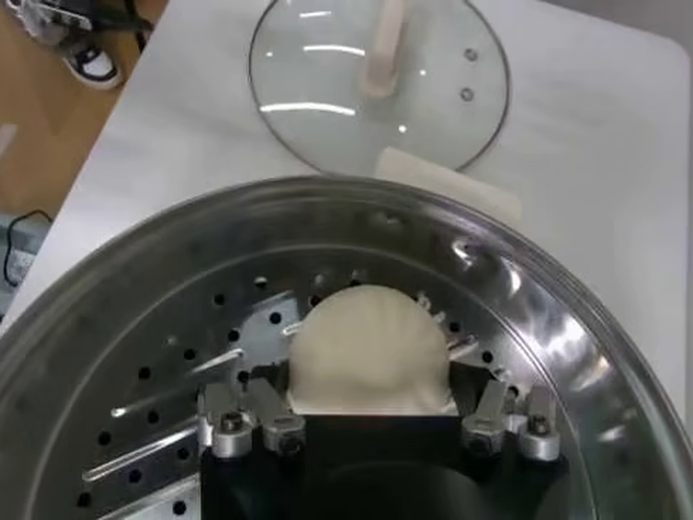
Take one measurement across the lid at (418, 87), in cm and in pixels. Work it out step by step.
Actual size ≈ 27.7 cm
Endpoints: (252, 87), (508, 87)
Apparent size = 508 − 252 = 256 px
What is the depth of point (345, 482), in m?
0.132
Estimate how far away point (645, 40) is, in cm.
56.6
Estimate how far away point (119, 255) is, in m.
0.227
